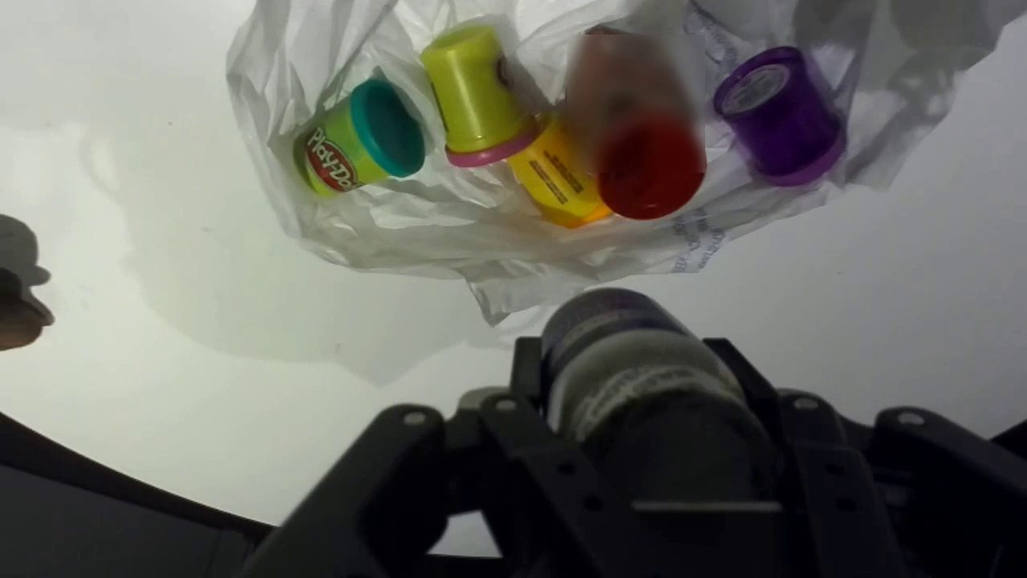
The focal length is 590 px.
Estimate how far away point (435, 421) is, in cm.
11.7
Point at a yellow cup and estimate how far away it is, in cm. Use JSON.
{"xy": [556, 173], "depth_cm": 30.6}
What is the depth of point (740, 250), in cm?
41.2
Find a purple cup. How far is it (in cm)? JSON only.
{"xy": [782, 117], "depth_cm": 29.7}
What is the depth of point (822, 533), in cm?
8.0
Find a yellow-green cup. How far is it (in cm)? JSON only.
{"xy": [475, 96], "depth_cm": 27.4}
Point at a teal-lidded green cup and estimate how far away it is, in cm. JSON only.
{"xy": [354, 140], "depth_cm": 28.6}
